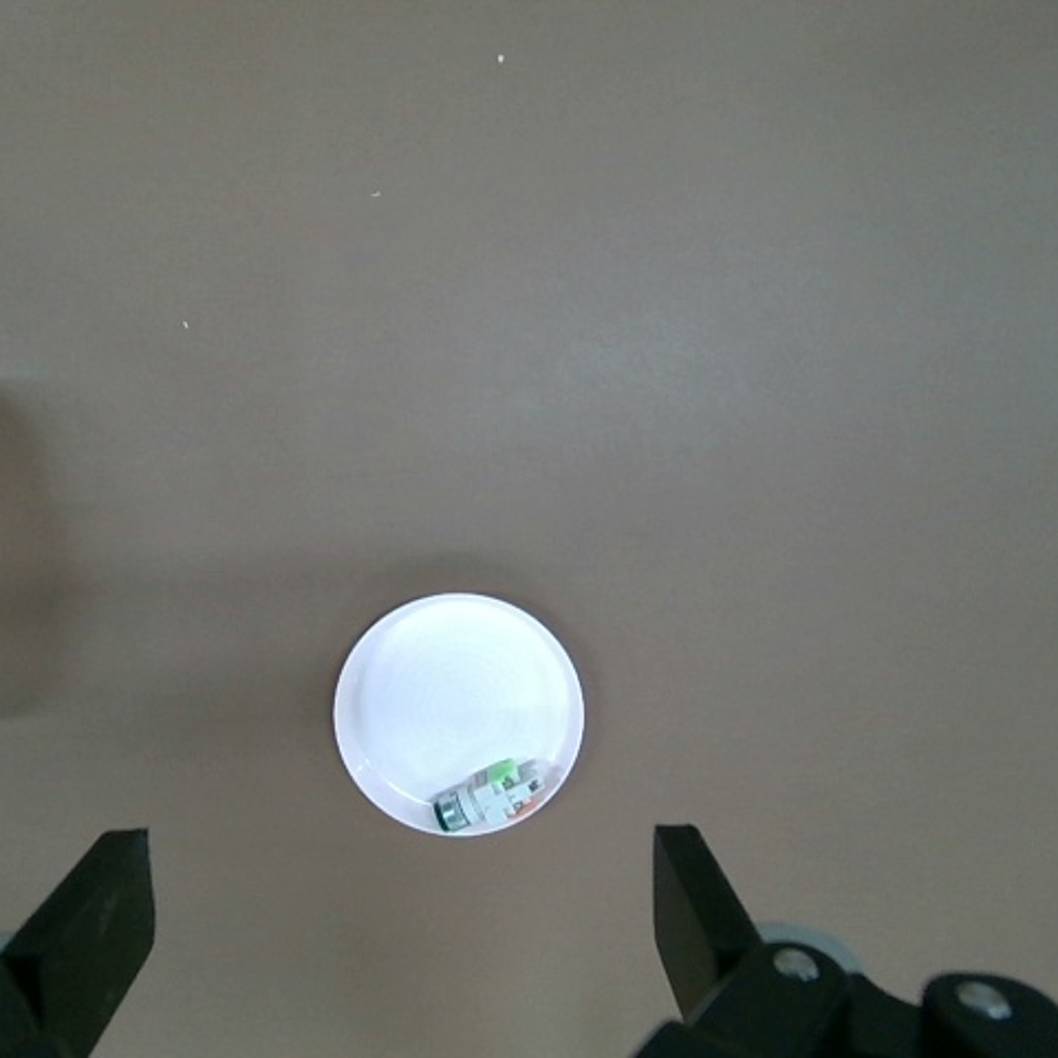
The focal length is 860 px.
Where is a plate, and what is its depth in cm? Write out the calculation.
Location: (457, 684)
Endpoints: (336, 715), (583, 715)
Apparent span = 583 - 336 = 247 px
True span ≈ 18.3 cm
Depth = focal length × true span / apparent span = 860 × 18.3 / 247 = 63.7 cm
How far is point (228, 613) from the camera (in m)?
0.642
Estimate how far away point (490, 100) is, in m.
0.598
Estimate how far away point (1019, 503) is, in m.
0.620
